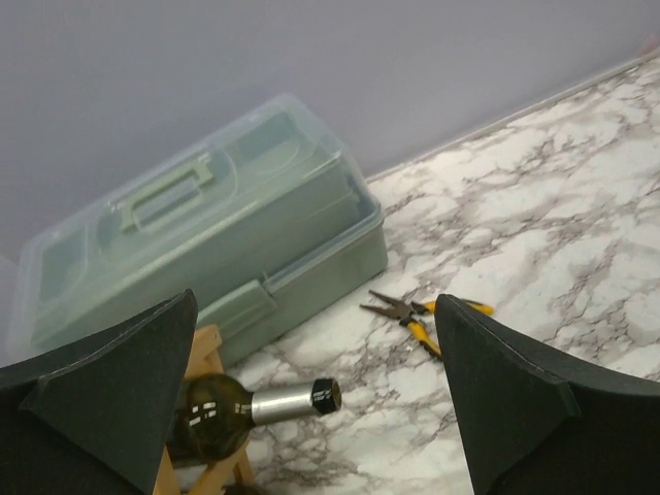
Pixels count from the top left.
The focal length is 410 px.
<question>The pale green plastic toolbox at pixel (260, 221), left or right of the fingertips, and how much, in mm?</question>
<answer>left: 70 millimetres</answer>
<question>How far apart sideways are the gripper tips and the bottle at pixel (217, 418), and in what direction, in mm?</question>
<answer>left: 87 millimetres</answer>
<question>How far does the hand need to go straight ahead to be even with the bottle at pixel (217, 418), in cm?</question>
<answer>around 2.5 centimetres</answer>
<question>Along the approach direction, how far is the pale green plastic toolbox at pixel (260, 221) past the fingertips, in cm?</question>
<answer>around 21.8 centimetres</answer>
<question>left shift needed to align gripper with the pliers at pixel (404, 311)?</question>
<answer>no</answer>
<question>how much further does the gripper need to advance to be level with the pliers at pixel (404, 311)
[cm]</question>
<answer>around 18.7 centimetres</answer>
